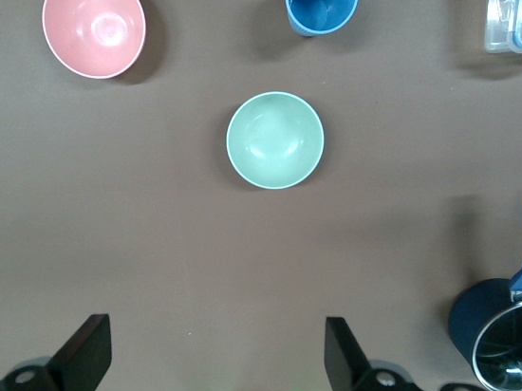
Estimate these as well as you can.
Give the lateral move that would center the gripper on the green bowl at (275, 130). 61 mm to the right to line up with the green bowl at (275, 130).
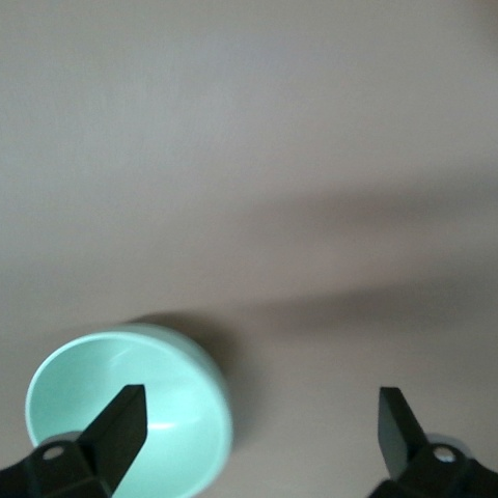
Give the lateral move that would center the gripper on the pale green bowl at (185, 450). 68 mm to the left to line up with the pale green bowl at (185, 450).
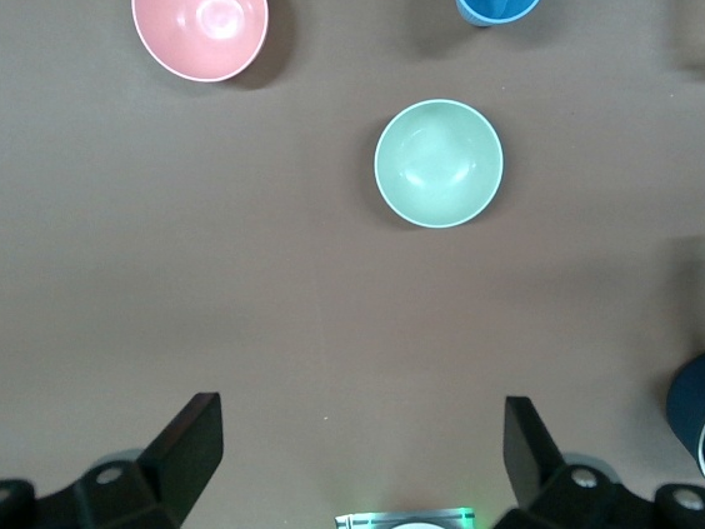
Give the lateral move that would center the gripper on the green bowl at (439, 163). 61 mm to the right to line up with the green bowl at (439, 163).
